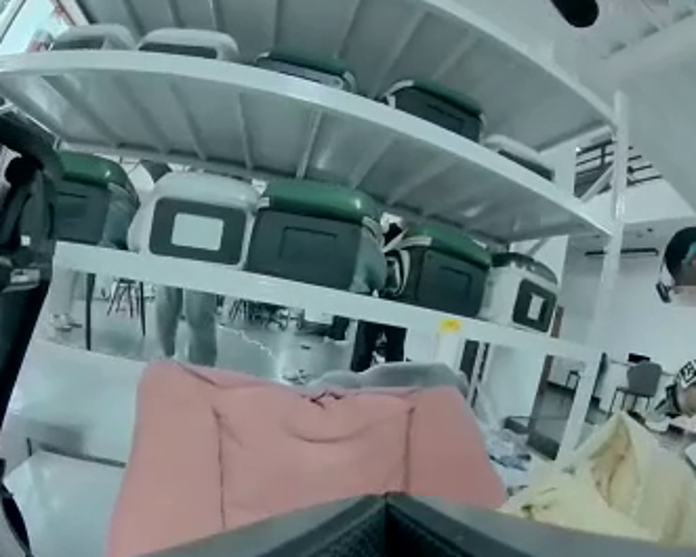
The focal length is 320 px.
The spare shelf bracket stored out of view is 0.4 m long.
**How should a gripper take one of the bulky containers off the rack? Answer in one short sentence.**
Grip it firmly by its sides and slide it out level, keeping clear of the shelf above.

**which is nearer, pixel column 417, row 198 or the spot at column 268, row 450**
spot at column 268, row 450

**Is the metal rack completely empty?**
No, it holds several containers.

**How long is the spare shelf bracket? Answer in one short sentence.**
The spare shelf bracket is 0.4 m long.

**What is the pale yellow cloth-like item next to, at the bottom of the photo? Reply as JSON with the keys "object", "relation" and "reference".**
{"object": "pale yellow cloth-like item", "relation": "next to", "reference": "pink padded item"}

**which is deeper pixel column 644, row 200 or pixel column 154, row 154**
pixel column 644, row 200

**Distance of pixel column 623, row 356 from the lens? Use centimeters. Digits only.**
326.7

